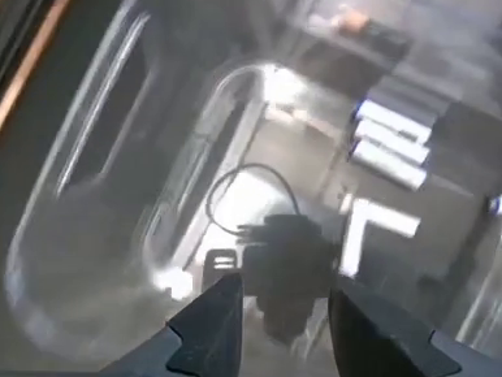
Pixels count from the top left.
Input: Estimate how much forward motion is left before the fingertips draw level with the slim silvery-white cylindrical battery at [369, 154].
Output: 13 centimetres.
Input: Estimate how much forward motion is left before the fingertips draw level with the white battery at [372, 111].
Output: 14 centimetres.
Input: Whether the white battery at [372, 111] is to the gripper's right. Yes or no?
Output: Yes.
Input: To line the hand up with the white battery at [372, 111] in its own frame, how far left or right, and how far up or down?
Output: 6 centimetres to the right, then 4 centimetres up.
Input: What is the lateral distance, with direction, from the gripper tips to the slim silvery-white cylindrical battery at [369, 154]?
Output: 6 centimetres to the right.
